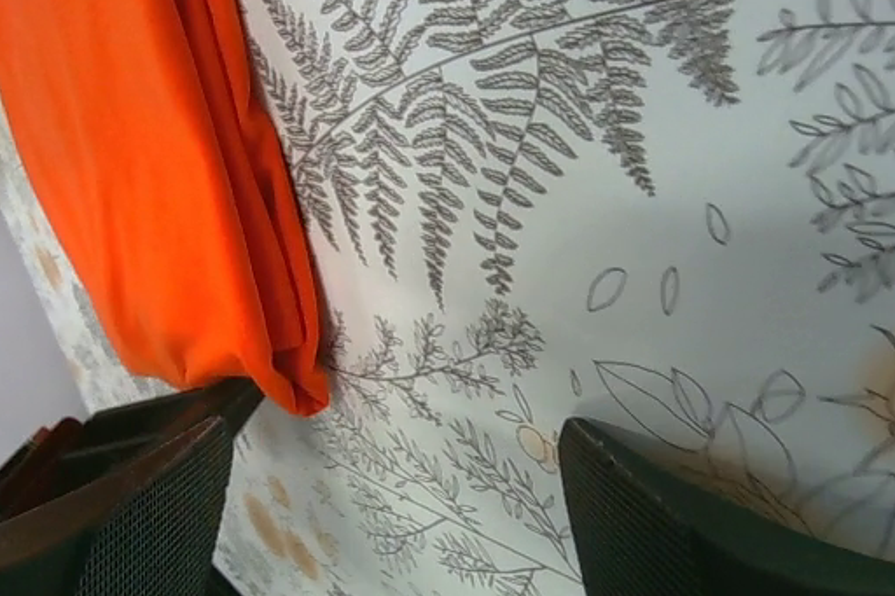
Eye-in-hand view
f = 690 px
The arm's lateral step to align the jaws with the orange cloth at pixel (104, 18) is 85 mm to the left.
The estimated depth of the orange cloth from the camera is 196 mm.
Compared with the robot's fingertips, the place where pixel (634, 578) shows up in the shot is lower.
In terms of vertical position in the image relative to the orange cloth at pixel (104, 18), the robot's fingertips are further down.
